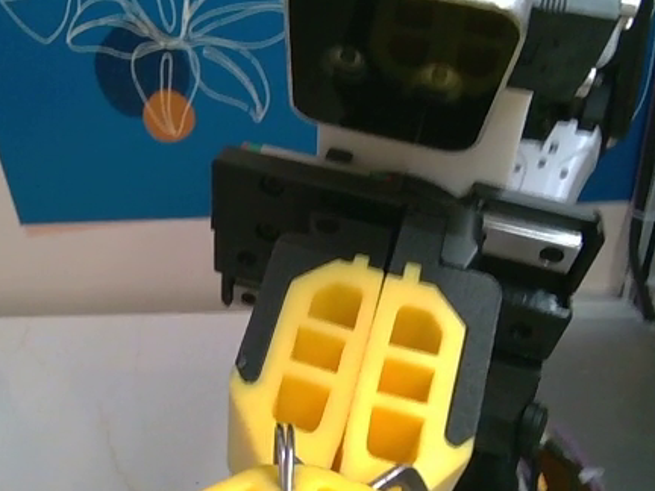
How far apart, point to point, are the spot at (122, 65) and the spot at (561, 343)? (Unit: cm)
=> 59.6 centimetres.
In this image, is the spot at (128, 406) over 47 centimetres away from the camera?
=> Yep.
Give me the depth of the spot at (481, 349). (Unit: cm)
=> 12.9 centimetres.
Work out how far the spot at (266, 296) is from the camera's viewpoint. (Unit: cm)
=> 13.3 centimetres.
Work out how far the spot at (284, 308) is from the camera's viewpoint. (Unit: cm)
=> 13.2 centimetres.
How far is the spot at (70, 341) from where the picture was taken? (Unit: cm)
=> 74.0 centimetres.
